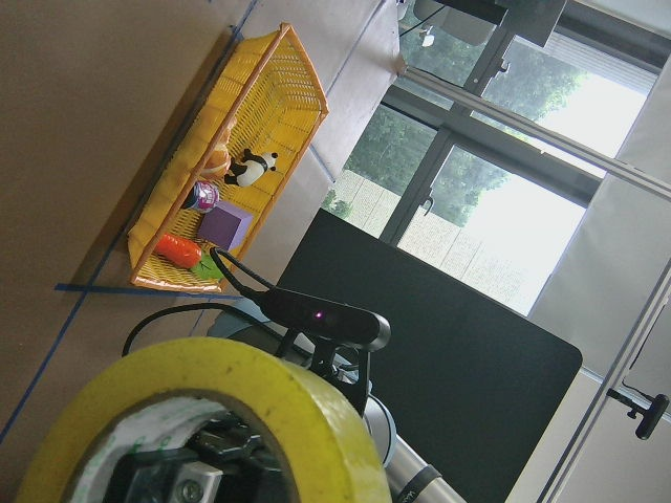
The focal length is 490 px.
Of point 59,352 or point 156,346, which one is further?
point 59,352

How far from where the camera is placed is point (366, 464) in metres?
0.168

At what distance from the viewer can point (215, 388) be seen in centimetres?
17.0

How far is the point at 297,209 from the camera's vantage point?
1.283 m

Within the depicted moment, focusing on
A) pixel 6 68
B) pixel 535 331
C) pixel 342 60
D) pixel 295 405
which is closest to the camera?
pixel 295 405

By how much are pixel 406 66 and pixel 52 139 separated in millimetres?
1166

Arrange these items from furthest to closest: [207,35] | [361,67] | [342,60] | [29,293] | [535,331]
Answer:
[535,331]
[361,67]
[342,60]
[207,35]
[29,293]

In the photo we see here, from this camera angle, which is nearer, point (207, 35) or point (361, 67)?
point (207, 35)

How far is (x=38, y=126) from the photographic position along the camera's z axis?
0.460m

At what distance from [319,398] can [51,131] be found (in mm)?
450

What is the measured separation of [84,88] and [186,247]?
1.028ft

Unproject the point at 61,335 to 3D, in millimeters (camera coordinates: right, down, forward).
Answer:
(-369, 110, 654)

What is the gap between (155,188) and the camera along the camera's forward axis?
2.177 ft

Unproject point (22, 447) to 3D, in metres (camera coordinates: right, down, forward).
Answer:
(-0.456, 0.282, 0.705)

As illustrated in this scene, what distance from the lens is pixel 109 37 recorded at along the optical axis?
1.583 feet

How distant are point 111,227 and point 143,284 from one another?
0.084 meters

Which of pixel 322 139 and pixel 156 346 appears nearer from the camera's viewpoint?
pixel 156 346

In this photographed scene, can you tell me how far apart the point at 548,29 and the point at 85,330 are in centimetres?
129.8

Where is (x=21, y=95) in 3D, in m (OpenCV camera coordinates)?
(-0.278, -0.140, 0.430)

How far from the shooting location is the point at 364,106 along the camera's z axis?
135.3cm

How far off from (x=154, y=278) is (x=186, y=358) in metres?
0.545

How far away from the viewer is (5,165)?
1.477 feet

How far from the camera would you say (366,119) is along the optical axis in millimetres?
1446
